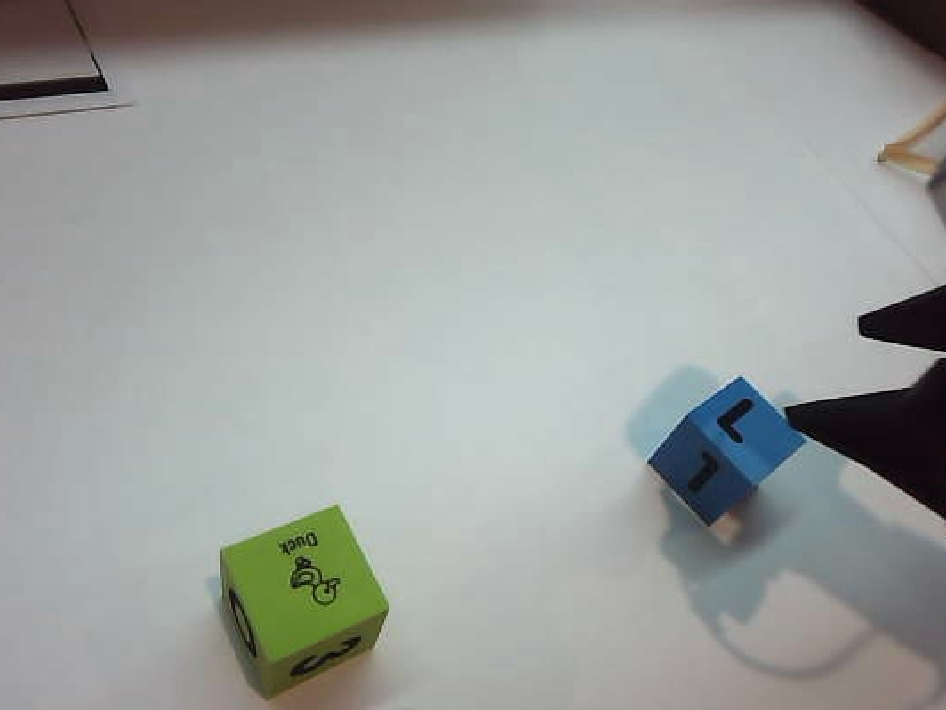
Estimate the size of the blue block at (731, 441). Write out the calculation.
Physical size ≈ 7.0 cm
Opposite edges: (675, 492), (770, 406)
Size in pixels = √((770 − 675)² + (492 − 406)²) = 128 px
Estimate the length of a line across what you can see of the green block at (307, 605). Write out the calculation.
Physical size ≈ 6.2 cm
Opposite edges: (275, 529), (332, 664)
Size in pixels = √((332 − 275)² + (664 − 529)²) = 147 px
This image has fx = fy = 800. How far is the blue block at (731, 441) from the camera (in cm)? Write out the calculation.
Distance = focal length × physical size / size in pixels = 800 × 7.0 / 128 = 43.8 cm
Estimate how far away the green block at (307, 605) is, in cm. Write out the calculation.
Distance = focal length × physical size / size in pixels = 800 × 6.2 / 147 = 33.7 cm
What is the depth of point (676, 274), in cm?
56.0
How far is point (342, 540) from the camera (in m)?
0.34
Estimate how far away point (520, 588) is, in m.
0.40
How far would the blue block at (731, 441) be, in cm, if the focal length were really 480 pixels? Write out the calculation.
Distance = focal length × physical size / size in pixels = 480 × 7.0 / 128 = 26.2 cm
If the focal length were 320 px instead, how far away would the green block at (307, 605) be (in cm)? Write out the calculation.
Distance = focal length × physical size / size in pixels = 320 × 6.2 / 147 = 13.5 cm
